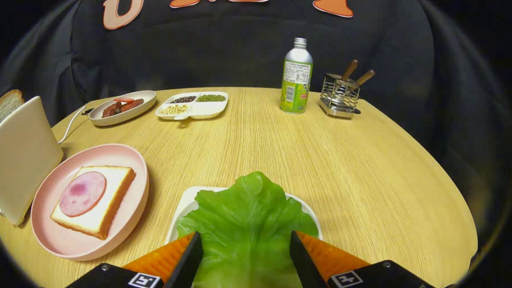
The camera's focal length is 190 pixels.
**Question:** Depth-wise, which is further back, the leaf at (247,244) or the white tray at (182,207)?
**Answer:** white tray

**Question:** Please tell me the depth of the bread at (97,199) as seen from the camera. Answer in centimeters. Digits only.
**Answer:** 14.3

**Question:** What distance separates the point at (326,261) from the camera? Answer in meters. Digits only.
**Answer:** 0.084

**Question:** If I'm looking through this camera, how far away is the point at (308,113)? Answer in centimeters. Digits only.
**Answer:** 45.7

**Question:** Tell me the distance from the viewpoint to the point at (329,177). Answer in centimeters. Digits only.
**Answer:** 23.9

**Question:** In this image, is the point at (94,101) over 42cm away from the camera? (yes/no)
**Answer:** yes

